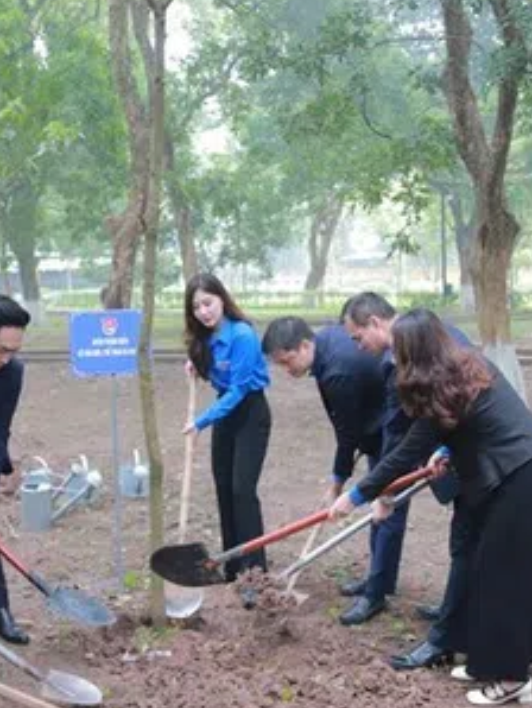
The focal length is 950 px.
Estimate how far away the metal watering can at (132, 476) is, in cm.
697.1
